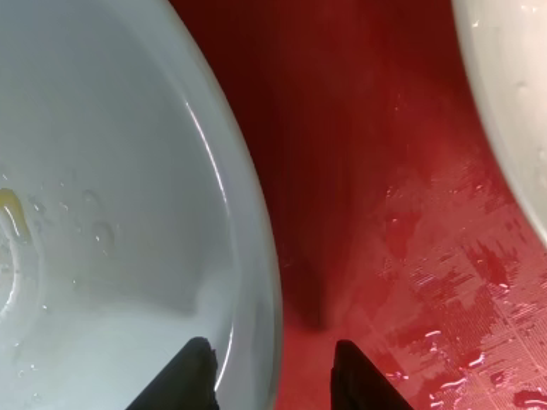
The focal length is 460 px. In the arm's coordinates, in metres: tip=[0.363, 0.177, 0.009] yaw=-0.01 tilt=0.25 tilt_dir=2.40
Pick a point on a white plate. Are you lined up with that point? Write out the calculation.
White plate: pixel (48, 243)
Going straight down, the gripper lands at: (276, 333)
Gap right in the image: about -0.058 m
Gap up in the image: about 0.016 m
Image right, in the arm's axes = (cos(yaw), sin(yaw)) = (cos(-0.01), sin(-0.01)) = (1.000, -0.010)
Image up, in the arm's axes = (-sin(yaw), cos(yaw)) = (0.010, 1.000)
Move = gap right * image right + gap up * image up = -0.058 * (1.000, -0.010) + 0.016 * (0.010, 1.000) = (-0.058, 0.017) m
Target = tip + move = (0.363, 0.177) + (-0.058, 0.017) = (0.305, 0.194) m
Length of the move = sqrt((-0.058)^2 + 0.017^2) = 0.060 m
Lined up (within 0.02 m)? 0.060 >= 0.02, so no
